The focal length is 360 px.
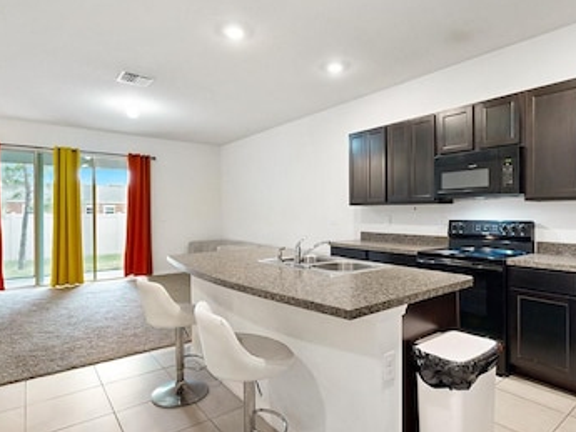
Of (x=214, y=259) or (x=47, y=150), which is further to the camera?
(x=47, y=150)

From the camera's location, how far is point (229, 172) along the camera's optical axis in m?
7.53

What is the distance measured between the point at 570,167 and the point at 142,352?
383 centimetres

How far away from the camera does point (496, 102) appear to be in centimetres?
295

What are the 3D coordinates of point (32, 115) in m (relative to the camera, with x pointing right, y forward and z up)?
(-3.81, 5.51, 1.52)

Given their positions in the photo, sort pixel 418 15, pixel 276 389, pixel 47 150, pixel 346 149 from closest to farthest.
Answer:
1. pixel 276 389
2. pixel 418 15
3. pixel 346 149
4. pixel 47 150

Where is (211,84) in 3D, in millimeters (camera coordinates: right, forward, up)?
(-861, 4089, 1512)

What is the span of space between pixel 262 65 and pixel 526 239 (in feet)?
9.40

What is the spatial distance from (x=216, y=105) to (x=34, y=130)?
3230 millimetres

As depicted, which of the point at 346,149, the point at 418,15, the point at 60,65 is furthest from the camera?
the point at 346,149

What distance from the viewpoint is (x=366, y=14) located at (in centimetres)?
259

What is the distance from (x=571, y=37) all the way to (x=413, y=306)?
2.60 metres

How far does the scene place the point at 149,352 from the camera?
3.43m

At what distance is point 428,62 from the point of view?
11.3ft

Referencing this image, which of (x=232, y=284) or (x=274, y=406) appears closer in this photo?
(x=232, y=284)

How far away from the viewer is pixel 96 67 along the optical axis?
11.9 feet

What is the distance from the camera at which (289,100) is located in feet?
15.5

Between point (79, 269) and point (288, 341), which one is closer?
point (288, 341)

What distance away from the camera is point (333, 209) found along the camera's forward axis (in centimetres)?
502

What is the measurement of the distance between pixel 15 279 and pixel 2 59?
398cm

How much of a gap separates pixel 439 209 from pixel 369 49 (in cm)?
174

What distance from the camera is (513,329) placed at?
2.65 m

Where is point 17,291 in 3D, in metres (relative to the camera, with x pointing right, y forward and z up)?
(-4.12, 5.77, -1.12)
